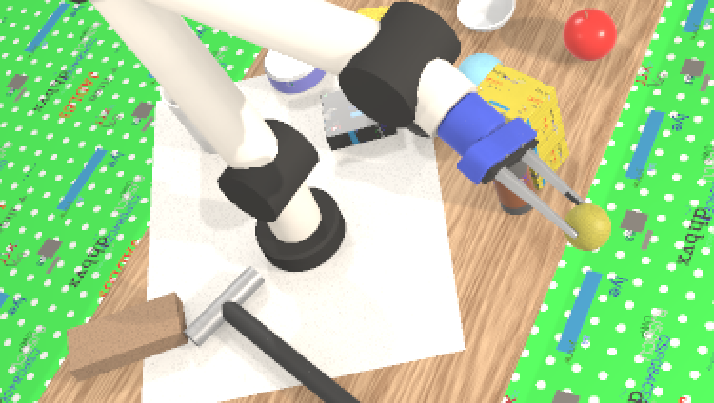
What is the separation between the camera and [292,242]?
1.463m

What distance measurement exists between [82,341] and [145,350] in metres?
0.081

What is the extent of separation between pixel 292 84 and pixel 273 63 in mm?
45

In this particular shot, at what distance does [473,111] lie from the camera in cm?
108.6

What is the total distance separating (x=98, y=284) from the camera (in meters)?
2.421

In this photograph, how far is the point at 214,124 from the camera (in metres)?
1.311

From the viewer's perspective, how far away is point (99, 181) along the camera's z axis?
101.75 inches

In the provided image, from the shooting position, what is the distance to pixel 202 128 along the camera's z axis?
1.320m

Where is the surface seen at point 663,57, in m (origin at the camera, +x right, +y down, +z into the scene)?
(0.611, -0.286, 2.365)

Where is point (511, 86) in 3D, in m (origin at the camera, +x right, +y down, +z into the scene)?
(0.179, -0.134, 1.385)

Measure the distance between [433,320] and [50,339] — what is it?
120.5cm

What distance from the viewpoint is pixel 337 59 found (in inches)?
43.87

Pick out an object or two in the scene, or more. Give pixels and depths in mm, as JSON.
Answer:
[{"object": "hammer", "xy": [284, 356], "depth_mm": 1384}]

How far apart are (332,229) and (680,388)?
2.615ft

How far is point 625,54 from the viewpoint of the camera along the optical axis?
1538 millimetres
